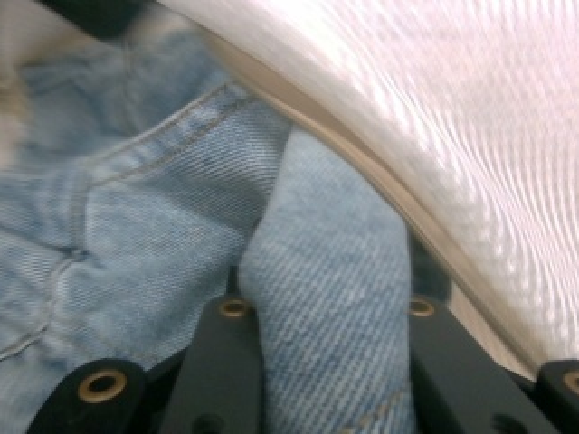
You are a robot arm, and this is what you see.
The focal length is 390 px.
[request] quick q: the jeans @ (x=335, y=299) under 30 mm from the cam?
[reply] No
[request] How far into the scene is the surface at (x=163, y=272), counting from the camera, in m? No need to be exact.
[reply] Approx. 0.12 m
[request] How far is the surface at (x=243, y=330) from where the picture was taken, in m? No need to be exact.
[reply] Approx. 0.07 m
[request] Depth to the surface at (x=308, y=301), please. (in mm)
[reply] Approx. 65 mm
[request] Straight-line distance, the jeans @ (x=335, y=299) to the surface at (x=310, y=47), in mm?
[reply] Approx. 59 mm
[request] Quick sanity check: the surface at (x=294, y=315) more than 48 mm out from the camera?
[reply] Yes
